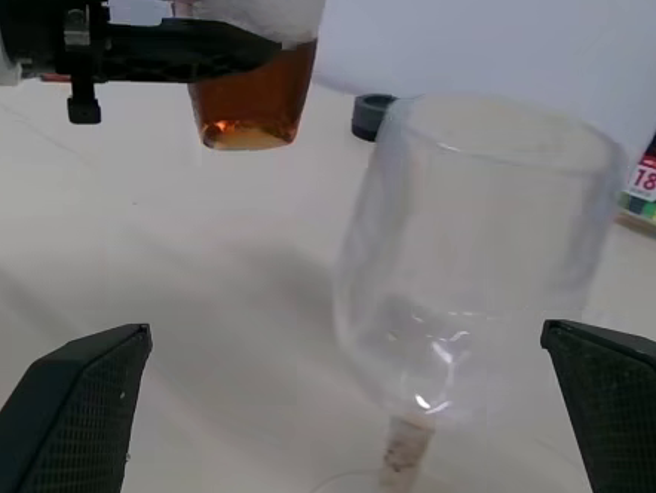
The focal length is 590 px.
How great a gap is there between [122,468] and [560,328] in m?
0.075

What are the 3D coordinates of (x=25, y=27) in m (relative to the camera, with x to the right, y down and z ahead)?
(-0.109, -0.079, 0.208)

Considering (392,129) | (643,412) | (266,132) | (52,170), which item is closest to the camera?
(643,412)

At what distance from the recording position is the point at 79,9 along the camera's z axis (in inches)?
8.38

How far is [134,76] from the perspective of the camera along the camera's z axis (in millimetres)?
237

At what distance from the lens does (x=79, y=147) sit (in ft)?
1.773

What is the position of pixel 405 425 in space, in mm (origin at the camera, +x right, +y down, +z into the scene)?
(27, 62, 201)

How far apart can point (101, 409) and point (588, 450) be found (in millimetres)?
73

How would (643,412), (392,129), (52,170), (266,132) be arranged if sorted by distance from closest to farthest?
1. (643,412)
2. (392,129)
3. (266,132)
4. (52,170)

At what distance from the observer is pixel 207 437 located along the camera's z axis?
261 millimetres

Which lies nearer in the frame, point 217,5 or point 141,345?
point 141,345

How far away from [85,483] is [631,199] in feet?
1.788

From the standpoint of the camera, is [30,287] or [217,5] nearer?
[217,5]

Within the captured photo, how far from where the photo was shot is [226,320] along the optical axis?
0.340 meters

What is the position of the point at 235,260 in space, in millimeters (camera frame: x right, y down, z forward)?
(-64, 10, 400)

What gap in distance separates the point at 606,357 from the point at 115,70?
0.682 ft

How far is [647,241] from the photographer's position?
1.685 ft

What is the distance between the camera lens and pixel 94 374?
0.244ft

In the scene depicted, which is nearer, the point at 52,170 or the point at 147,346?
the point at 147,346

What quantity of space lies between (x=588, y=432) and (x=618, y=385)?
0.039 ft

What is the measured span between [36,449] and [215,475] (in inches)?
7.93

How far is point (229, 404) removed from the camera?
0.281 metres

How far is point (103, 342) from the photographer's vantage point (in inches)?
3.30
